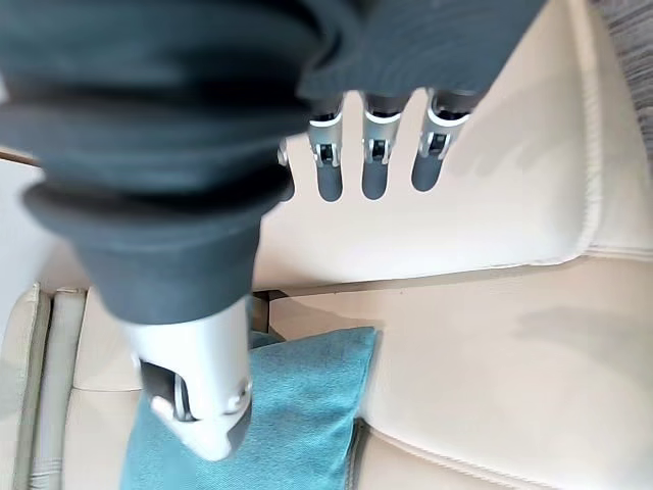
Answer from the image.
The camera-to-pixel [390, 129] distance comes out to 14.7 centimetres.
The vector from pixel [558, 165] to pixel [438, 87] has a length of 20.8 centimetres.
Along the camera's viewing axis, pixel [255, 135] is 5.1 centimetres out.
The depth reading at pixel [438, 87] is 7.4 centimetres.
